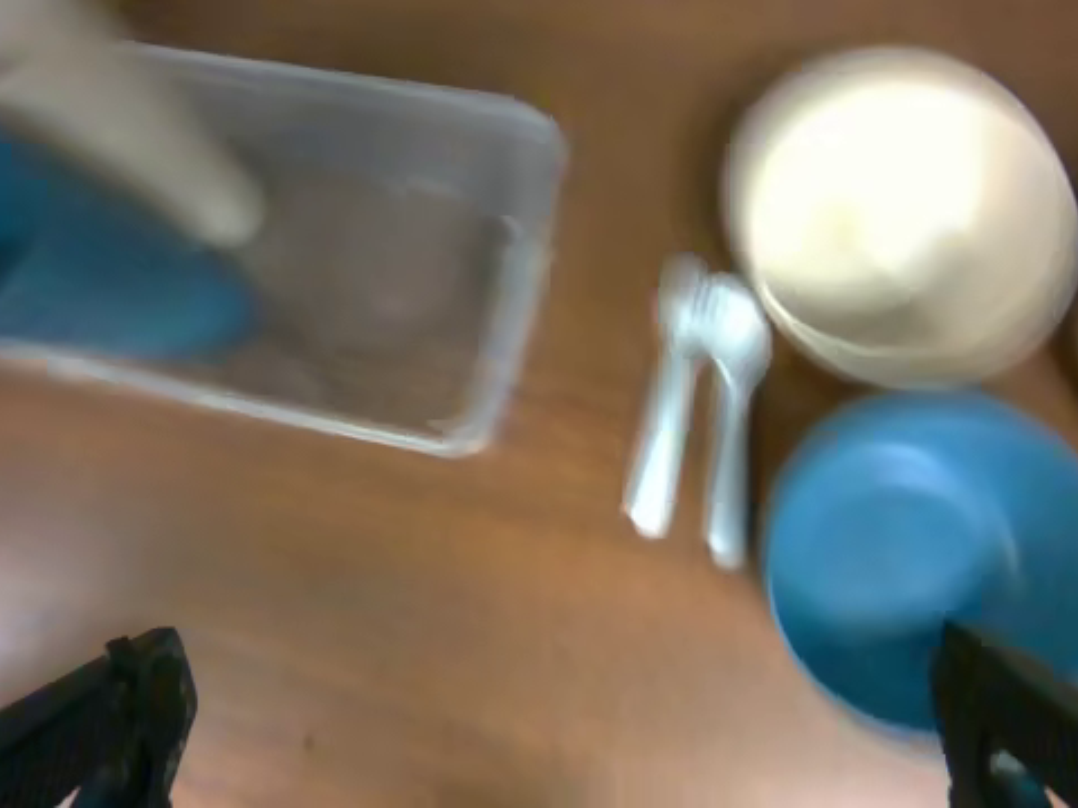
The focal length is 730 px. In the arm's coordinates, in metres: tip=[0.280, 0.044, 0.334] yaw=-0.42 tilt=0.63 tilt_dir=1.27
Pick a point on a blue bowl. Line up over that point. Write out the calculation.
Blue bowl: at (946, 551)
Spot straight below the gripper: (595, 575)
Gap right in the picture: about 0.198 m
Gap up in the picture: about 0.015 m
Picture right, in the arm's axes = (cos(yaw), sin(yaw)) = (cos(-0.42), sin(-0.42)) = (0.913, -0.408)
Picture up, in the arm's axes = (-sin(yaw), cos(yaw)) = (0.408, 0.913)
Move = gap right * picture right + gap up * picture up = 0.198 * (0.913, -0.408) + 0.015 * (0.408, 0.913) = (0.187, -0.067) m
New position = tip + move = (0.280, 0.044) + (0.187, -0.067) = (0.467, -0.023) m
Distance to move = sqrt(0.187^2 + (-0.067)^2) = 0.199 m
Already lined up (within 0.02 m)? 0.199 >= 0.02, so no
